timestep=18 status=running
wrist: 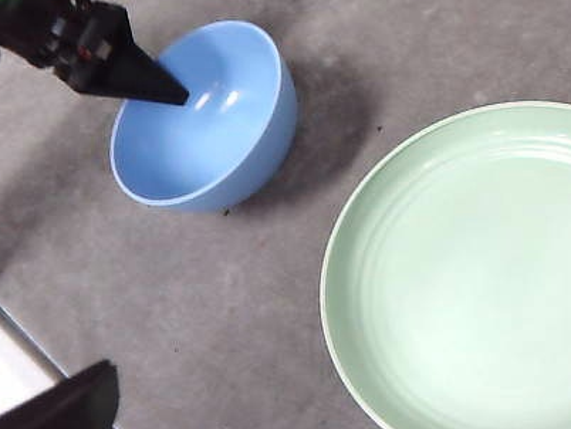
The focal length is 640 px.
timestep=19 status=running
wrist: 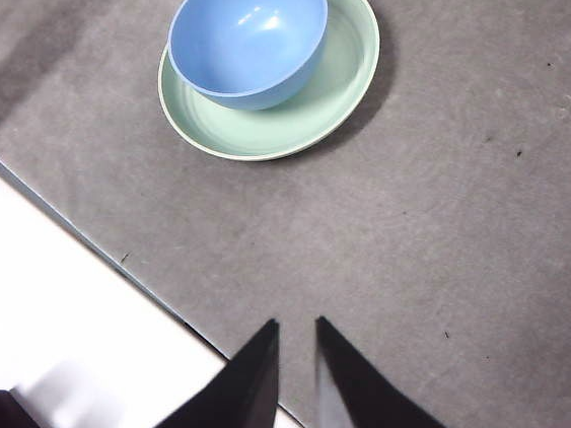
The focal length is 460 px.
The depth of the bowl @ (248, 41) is 0.426 m.
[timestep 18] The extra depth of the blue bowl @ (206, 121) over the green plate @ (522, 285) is 0.148 m.
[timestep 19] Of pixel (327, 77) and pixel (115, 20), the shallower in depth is pixel (327, 77).
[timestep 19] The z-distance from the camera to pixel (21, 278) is 0.408 m.
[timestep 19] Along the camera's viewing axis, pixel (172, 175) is 0.409 m out.
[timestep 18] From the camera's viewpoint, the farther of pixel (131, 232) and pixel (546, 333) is pixel (131, 232).
